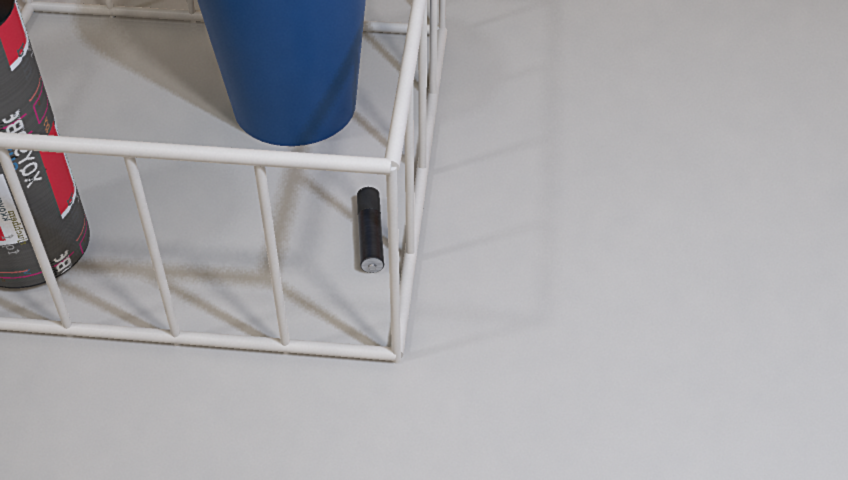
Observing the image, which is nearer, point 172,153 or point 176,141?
point 172,153

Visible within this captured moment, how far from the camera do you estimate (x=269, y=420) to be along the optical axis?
0.437 meters

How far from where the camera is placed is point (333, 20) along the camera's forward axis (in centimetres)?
49.0

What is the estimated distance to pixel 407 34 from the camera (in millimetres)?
423

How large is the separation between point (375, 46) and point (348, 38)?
3.58 inches

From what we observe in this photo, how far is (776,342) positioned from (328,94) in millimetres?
230

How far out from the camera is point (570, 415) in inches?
17.26

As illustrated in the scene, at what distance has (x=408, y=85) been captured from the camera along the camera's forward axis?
1.318ft

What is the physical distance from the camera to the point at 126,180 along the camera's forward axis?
0.527 meters

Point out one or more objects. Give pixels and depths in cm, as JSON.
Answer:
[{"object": "battery", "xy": [370, 230], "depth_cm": 49.1}]

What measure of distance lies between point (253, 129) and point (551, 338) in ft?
0.601

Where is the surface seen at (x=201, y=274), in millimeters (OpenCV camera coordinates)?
(-97, 15, 488)

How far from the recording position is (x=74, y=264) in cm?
48.6

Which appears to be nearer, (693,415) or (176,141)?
(693,415)

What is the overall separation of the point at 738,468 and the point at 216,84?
321 mm

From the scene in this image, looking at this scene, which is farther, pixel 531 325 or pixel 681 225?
pixel 681 225

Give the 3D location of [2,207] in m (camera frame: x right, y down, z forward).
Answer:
(-0.167, -0.013, 0.442)

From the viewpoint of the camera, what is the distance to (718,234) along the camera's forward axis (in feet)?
1.655
